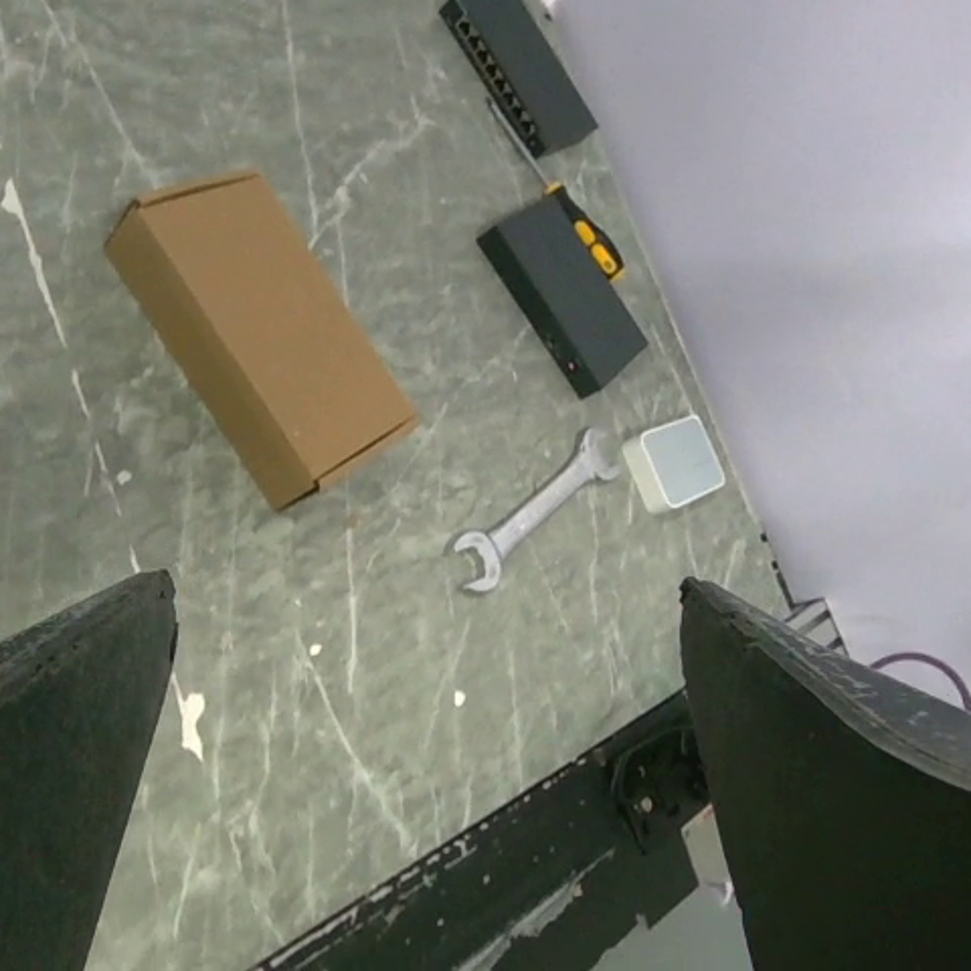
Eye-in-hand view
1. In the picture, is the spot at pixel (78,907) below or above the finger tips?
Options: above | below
below
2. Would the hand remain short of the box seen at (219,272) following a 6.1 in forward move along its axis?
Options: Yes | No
Yes
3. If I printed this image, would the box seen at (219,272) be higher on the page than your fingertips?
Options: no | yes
yes
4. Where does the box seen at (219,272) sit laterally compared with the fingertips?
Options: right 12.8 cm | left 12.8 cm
left 12.8 cm
